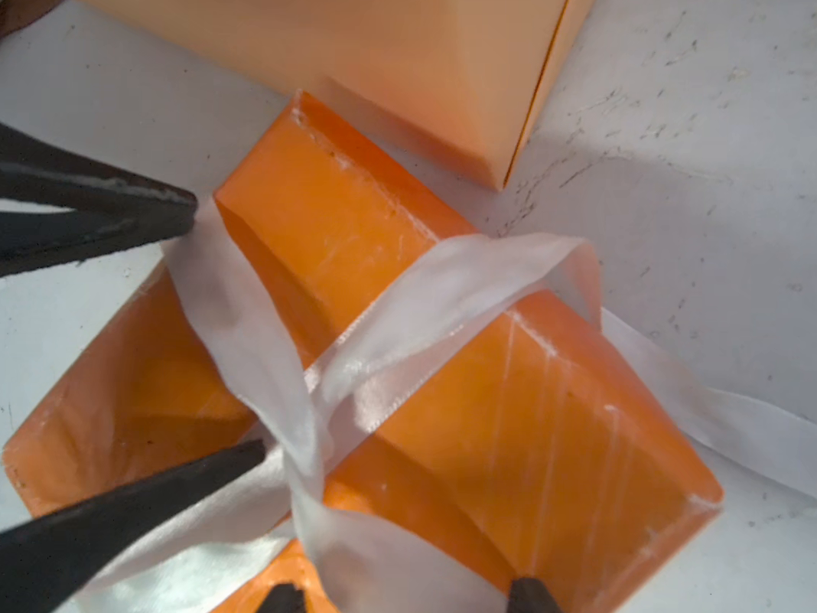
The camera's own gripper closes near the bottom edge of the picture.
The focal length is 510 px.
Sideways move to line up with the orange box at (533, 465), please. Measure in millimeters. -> right: 26
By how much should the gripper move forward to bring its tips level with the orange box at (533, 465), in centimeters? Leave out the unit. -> 1.8
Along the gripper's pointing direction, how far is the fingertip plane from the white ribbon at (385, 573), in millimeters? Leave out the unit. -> 7
